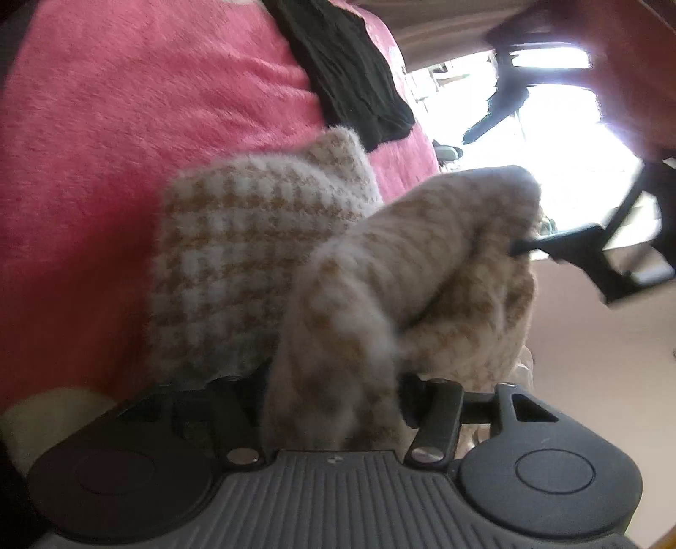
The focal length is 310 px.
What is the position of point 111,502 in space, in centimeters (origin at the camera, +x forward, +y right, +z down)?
(3.6, -4.1, 3.8)

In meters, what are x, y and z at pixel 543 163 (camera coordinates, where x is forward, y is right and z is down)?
(2.433, 2.015, -1.260)

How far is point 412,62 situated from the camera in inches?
45.08

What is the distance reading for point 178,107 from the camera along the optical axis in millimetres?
123

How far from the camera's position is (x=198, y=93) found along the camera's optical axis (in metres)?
0.134

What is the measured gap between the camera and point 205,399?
0.078m

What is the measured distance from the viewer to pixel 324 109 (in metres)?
0.243

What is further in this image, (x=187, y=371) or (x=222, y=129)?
(x=222, y=129)

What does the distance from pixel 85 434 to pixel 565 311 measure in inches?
82.54

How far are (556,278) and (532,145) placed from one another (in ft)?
5.620

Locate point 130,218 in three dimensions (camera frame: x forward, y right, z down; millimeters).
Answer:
(103, -83, -29)

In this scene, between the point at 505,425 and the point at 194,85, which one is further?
the point at 194,85

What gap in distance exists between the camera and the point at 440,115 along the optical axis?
2.407 metres

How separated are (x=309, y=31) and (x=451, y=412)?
33.1 centimetres

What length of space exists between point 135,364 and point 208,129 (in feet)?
0.395

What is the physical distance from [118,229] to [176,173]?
4.0 cm

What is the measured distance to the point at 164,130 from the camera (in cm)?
11.7

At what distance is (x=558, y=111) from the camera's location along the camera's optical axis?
2.056 meters

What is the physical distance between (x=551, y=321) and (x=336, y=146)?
1.989 metres

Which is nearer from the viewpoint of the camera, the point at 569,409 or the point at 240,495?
the point at 240,495

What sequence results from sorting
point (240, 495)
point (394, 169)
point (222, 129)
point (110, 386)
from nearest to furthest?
point (240, 495) → point (110, 386) → point (222, 129) → point (394, 169)

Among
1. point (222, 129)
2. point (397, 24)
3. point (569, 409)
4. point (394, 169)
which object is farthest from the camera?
point (569, 409)

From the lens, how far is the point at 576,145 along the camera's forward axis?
216.8 centimetres
